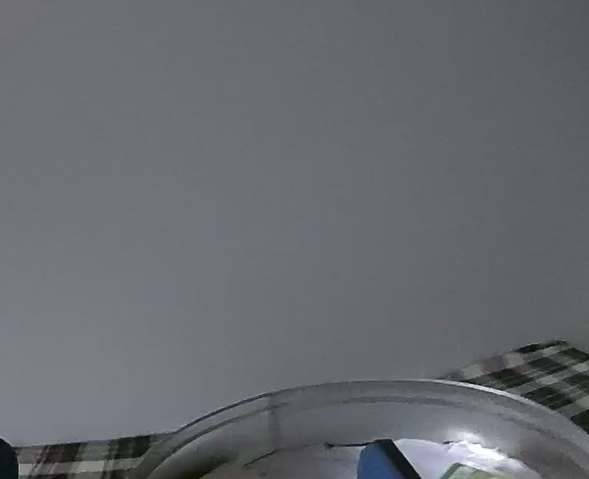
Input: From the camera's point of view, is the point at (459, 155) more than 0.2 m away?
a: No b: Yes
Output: b: Yes
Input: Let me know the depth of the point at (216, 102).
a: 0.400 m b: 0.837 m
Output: a: 0.400 m
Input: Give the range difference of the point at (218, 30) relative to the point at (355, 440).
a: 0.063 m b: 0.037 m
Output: a: 0.063 m
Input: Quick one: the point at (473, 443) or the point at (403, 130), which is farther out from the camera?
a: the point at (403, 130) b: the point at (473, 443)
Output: a: the point at (403, 130)
